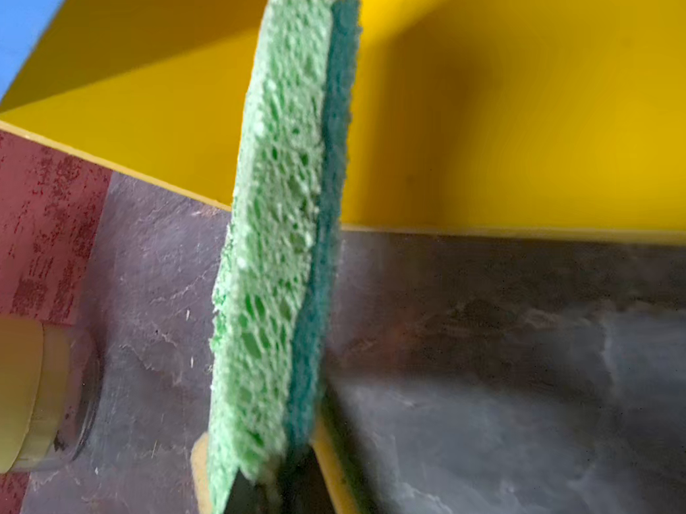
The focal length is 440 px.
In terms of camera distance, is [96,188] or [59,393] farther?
[96,188]

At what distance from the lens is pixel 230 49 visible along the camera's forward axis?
0.618 feet

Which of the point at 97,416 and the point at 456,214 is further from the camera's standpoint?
the point at 97,416

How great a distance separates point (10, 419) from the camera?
287 mm

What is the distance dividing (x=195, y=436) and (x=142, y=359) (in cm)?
9.0

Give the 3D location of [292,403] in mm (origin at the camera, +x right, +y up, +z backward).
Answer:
(-10, -25, -82)

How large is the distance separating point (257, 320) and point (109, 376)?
1.022 feet

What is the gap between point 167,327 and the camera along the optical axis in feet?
0.93

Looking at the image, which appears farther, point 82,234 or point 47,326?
point 82,234

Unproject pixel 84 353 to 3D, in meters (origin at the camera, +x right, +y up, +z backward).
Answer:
(-0.213, -0.075, -0.341)

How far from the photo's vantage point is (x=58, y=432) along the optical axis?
1.036 feet

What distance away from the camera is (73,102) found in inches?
5.63

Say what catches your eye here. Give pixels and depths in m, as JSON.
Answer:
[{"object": "green sponge", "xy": [279, 220], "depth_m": 0.081}]

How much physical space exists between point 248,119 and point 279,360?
1.75 inches

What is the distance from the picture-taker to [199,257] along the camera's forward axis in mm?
274

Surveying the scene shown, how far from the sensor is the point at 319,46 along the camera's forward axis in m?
0.08

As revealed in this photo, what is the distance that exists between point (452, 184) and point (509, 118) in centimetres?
2.4

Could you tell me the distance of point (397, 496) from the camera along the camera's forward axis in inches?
6.08
